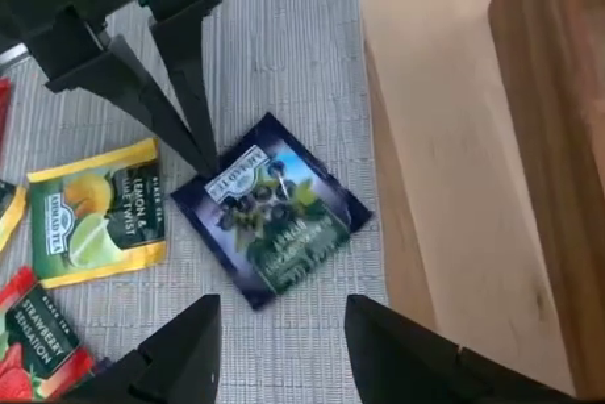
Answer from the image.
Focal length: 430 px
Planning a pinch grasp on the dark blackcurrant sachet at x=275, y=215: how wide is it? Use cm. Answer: About 6.5 cm.
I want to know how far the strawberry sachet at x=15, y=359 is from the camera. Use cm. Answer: About 20.8 cm.
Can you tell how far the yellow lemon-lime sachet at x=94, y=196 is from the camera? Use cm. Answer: About 22.2 cm.
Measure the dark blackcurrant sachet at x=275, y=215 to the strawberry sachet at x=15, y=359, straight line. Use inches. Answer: About 5.7 in.
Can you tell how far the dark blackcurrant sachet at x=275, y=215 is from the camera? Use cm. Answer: About 19.9 cm.
